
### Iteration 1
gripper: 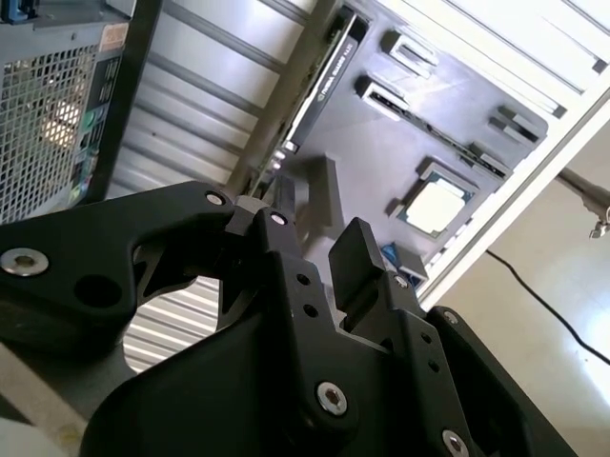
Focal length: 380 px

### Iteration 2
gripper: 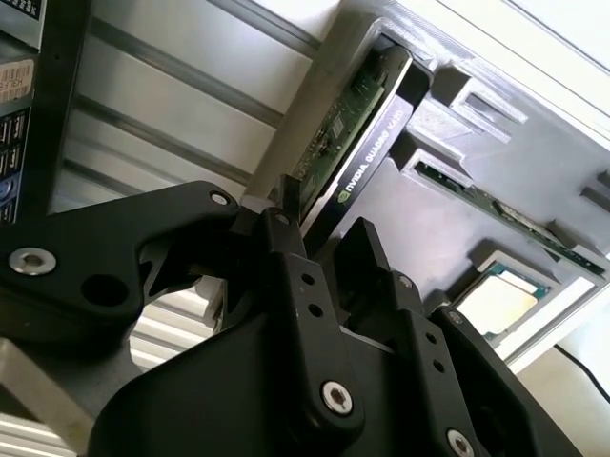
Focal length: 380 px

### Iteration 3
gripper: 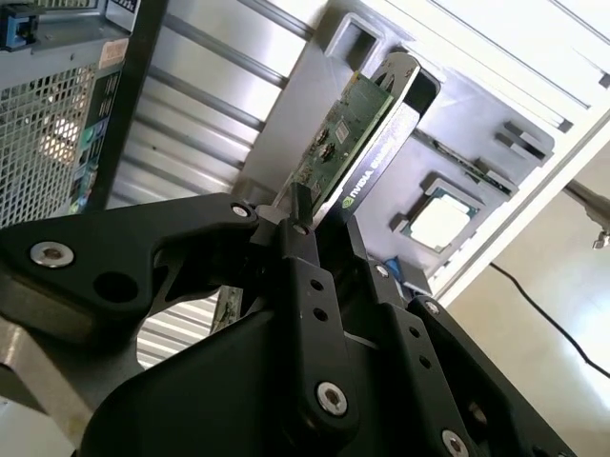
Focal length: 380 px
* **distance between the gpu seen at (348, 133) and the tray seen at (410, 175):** 8 inches.
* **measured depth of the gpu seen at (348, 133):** 5 inches.
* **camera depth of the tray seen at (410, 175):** 13 inches.
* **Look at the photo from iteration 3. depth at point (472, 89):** 11 inches.
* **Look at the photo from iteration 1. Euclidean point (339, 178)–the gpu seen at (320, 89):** 5 inches.
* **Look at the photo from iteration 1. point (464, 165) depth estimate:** 13 inches.
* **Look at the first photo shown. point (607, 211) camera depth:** 18 inches.
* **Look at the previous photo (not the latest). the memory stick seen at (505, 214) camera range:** 8 inches.
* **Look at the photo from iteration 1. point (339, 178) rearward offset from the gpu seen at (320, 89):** 4 inches.
